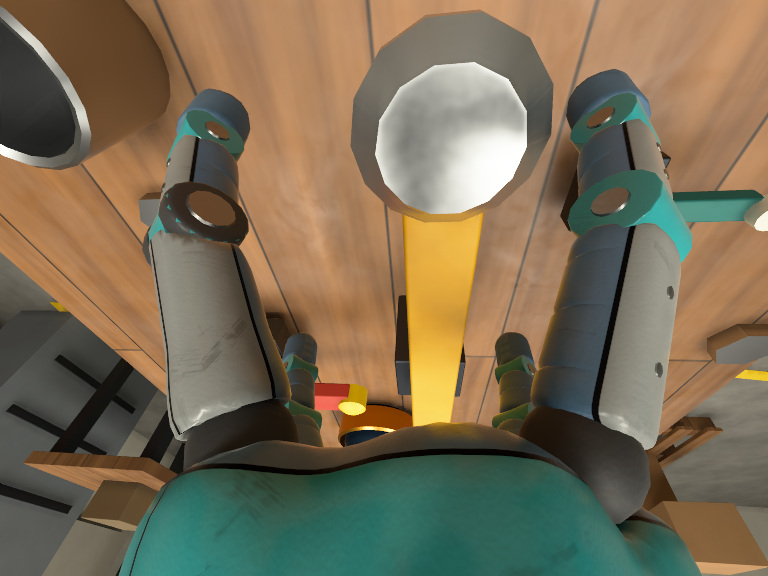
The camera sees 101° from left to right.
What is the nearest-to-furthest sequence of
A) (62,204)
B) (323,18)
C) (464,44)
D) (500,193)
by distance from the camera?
(464,44) < (500,193) < (323,18) < (62,204)

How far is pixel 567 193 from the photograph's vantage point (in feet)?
0.920

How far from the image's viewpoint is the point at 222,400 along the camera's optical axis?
0.044 meters

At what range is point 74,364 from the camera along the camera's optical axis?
1.919 m

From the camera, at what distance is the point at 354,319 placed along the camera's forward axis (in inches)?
16.74

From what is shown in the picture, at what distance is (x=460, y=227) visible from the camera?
0.368 ft

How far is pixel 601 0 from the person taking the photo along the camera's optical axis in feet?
0.635

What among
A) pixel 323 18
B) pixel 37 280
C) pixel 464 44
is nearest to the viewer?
pixel 464 44

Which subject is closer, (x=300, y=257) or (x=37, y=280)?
(x=300, y=257)

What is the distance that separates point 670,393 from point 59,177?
0.823 meters

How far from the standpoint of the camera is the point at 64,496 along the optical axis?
187.5cm

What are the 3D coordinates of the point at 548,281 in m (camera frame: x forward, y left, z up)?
(0.353, -0.182, 0.007)

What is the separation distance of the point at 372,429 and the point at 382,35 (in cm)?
53.2

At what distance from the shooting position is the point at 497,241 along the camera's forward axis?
32.1 centimetres

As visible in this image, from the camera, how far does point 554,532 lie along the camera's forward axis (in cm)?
2.7

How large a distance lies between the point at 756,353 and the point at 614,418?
54.4 cm

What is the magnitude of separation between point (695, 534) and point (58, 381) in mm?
3874

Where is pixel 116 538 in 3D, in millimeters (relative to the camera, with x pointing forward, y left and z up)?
(3090, 2590, -2426)

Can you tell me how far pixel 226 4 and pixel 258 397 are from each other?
0.272 metres

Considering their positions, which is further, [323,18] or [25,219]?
[25,219]

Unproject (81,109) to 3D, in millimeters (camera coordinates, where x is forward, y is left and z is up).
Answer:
(178, 169, 100)

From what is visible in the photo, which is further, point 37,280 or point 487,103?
point 37,280

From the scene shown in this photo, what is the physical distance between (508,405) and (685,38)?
0.263 meters
